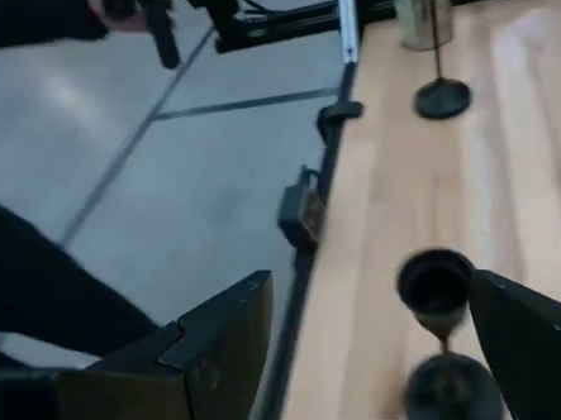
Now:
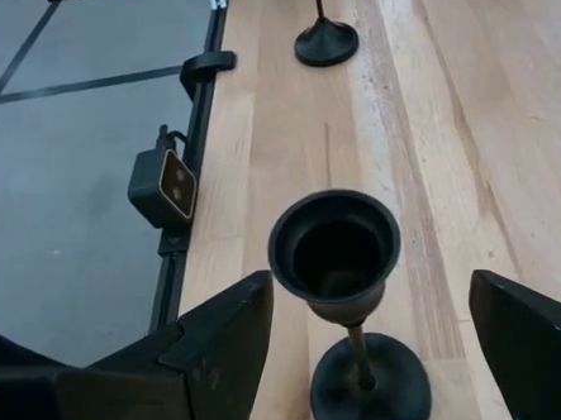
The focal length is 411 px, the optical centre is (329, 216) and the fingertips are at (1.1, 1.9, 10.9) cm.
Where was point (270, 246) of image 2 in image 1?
[396, 278]
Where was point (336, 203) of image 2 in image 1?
[439, 255]
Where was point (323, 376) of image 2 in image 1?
[416, 382]
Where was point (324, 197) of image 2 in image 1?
[433, 251]
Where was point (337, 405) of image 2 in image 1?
[425, 406]
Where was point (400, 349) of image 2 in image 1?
[480, 370]
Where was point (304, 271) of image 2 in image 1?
[416, 295]
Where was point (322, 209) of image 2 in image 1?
[431, 257]
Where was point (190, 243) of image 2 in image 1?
[314, 262]
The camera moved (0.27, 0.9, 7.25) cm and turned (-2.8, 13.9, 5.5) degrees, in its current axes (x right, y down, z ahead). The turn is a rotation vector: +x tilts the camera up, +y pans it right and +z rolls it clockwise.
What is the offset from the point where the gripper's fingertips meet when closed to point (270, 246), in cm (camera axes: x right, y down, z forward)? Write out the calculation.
Match in image 1: (396, 278)
Lens distortion: small
Corrected for the turn = (396, 278) rotated by (2.8, -13.9, -5.5) degrees = (300, 255)
Shift in x = 300 - 270 = 30 px
Pixels from centre = 300 - 329 = -29 px
Depth = (focal length * move right - pixels from centre * move ahead) / shift = (411 * 0.27 - (-29) * 7.25) / 30 = (110.97 - (-210.25)) / 30 = 321.22 / 30 = 10.7 cm
Right of the camera = (x - centre x) * depth / focal length = (270 - 329) * 10.7 / 411 = -1.5 cm
Down from the camera = (y - centre y) * depth / focal length = (246 - 216) * 10.7 / 411 = 0.8 cm
Offset = (right, down, depth) - fingertips = (-1.5, 0.8, 10.7) - (1.1, 1.9, 10.9) = (-2.6, -1.1, -0.2) cm
If I closed now, would that point be between the fingertips? maybe
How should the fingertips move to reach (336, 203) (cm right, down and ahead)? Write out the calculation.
Match in image 1: (439, 255)
Lens distortion: small
Corrected for the turn = (439, 255) rotated by (2.8, -13.9, -5.5) degrees = (339, 228)
Shift in y = 228 - 203 = 25 px
Pixels from centre = 228 - 216 = 12 px
Depth = (focal length * move down - pixels from centre * move ahead) / shift = (411 * 0.9 - 12 * 7.25) / 25 = (369.9 - 87) / 25 = 282.9 / 25 = 11.3 cm
Right of the camera = (x - centre x) * depth / focal length = (336 - 329) * 11.3 / 411 = 0.2 cm
Down from the camera = (y - centre y) * depth / focal length = (203 - 216) * 11.3 / 411 = -0.4 cm
Offset = (right, down, depth) - fingertips = (0.2, -0.4, 11.3) - (1.1, 1.9, 10.9) = (-0.9, -2.3, 0.4) cm
If I closed now, would that point be between the fingertips? no
